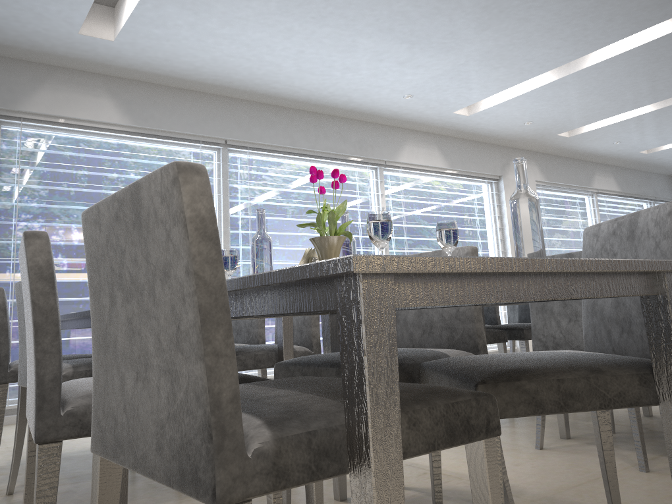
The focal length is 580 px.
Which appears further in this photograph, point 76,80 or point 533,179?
point 533,179

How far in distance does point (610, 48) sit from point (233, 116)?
3.18 meters

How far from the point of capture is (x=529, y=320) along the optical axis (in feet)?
12.3

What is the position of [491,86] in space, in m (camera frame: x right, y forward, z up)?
(1.39, 5.09, 1.47)

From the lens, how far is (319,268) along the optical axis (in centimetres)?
68

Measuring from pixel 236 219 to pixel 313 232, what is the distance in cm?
79

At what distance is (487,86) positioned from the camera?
16.7 feet

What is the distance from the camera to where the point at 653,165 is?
8.56 metres

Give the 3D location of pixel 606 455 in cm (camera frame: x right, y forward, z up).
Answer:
(65, 145, -49)

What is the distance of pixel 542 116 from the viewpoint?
6.01m

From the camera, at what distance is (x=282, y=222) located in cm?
535

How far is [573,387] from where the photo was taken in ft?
3.44

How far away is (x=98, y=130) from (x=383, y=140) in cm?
278

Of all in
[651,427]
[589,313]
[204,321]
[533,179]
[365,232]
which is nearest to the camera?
[204,321]

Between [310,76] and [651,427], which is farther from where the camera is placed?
[310,76]

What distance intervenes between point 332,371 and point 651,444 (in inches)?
62.1

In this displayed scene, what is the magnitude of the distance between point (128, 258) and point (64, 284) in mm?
3856

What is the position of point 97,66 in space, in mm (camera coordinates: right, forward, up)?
(-1786, 4261, 1387)

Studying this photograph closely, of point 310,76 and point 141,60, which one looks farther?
point 310,76

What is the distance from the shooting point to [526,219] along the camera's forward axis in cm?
102

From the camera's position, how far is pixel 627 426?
2.74 meters

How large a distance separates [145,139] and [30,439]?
3661mm

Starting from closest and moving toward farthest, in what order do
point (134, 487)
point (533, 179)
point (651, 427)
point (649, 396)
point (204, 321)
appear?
point (204, 321), point (649, 396), point (134, 487), point (651, 427), point (533, 179)
